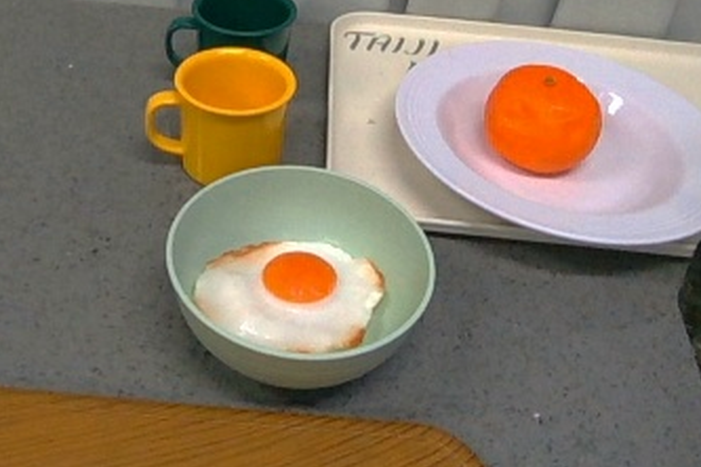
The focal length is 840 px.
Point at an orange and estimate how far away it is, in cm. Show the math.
Position in the image: (539, 116)
Edges: (485, 119), (601, 119)
Span in pixels = 601 − 485 = 116 px
Actual span ≈ 7.3 cm
Depth = focal length × actual span / span in pixels = 840 × 7.3 / 116 = 52.9 cm
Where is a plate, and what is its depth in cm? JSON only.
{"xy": [657, 179], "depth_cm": 57.5}
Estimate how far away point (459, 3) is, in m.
0.727
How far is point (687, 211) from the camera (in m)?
0.529
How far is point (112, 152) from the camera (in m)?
0.578
